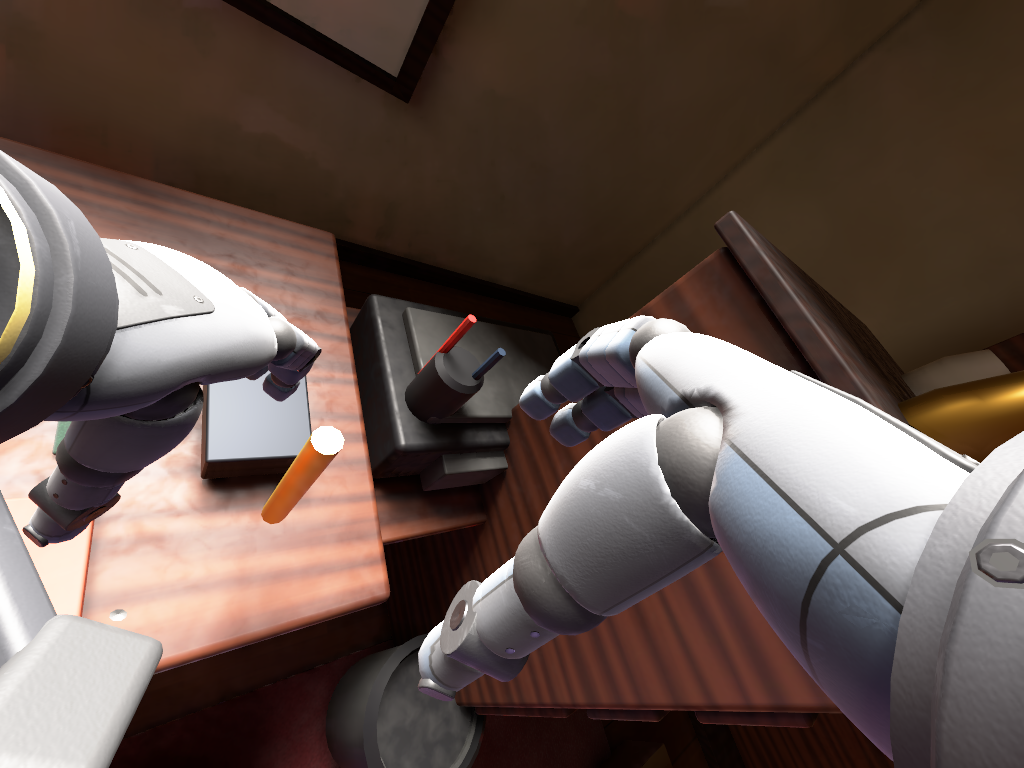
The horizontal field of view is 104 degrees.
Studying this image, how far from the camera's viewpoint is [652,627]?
59.9 cm

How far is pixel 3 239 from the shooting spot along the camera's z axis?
0.071m

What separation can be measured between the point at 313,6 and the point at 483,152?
2.398 ft

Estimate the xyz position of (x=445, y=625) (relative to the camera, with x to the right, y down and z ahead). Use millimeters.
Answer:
(-17, 62, 104)

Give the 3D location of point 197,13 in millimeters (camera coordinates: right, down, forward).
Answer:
(-839, -988, 1076)

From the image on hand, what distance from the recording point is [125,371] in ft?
0.341

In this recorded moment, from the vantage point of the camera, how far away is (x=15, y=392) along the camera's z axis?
0.073 m

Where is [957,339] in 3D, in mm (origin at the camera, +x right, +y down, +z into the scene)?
(1675, -167, 1517)

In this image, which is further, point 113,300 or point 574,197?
point 574,197

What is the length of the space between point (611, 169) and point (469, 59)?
0.847 metres

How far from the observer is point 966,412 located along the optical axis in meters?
0.459

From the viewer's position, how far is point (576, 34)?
138.4 centimetres

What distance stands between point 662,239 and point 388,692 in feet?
8.214

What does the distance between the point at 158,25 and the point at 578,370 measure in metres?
1.638

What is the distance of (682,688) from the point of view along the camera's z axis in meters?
0.561

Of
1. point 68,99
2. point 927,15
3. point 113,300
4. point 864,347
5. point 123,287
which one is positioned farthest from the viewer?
point 927,15

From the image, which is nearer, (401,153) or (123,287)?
(123,287)

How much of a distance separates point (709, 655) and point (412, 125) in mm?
1740

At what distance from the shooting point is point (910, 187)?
1638mm

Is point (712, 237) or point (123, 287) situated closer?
point (123, 287)

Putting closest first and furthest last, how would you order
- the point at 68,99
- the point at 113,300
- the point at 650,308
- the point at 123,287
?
the point at 113,300 → the point at 123,287 → the point at 650,308 → the point at 68,99

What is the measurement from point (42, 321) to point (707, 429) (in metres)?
0.120

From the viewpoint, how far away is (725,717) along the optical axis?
0.545 m
